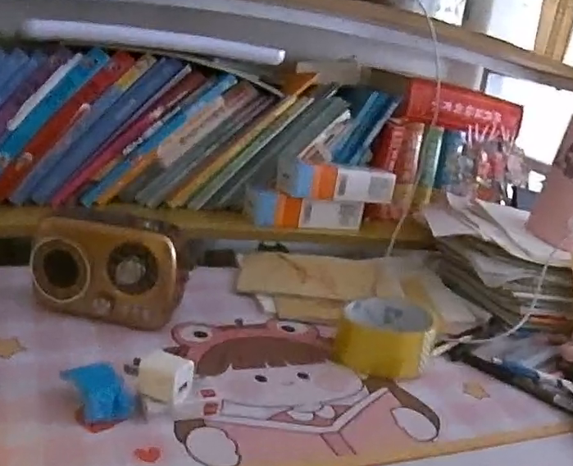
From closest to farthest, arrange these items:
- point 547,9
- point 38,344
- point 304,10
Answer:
1. point 38,344
2. point 304,10
3. point 547,9

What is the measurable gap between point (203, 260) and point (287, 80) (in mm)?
254

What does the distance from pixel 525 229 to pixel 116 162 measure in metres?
0.511

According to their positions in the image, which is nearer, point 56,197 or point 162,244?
point 162,244

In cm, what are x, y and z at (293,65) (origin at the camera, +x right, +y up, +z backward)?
(1.1, 24.2, -85.7)

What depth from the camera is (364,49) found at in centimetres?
89.1

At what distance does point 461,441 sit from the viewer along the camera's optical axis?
42.7cm

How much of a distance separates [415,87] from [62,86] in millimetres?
472

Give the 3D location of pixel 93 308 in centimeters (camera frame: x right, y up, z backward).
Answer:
(-16.4, -6.1, -50.3)

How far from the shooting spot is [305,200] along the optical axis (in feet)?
2.458

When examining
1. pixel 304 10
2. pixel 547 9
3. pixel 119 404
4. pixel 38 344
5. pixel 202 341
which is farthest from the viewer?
pixel 547 9

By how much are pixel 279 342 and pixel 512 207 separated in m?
0.495

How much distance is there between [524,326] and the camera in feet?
2.081

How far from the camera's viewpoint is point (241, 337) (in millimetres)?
535

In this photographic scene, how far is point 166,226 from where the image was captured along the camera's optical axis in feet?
1.684

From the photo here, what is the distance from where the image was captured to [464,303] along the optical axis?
0.695 meters

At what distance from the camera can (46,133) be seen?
670 mm

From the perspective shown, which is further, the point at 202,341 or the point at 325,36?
the point at 325,36

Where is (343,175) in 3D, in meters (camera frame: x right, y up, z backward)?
(0.070, 0.072, -0.755)

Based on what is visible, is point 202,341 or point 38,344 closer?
point 38,344

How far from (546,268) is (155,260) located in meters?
0.426

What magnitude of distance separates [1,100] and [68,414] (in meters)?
0.424

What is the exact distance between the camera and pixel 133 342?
0.493 m
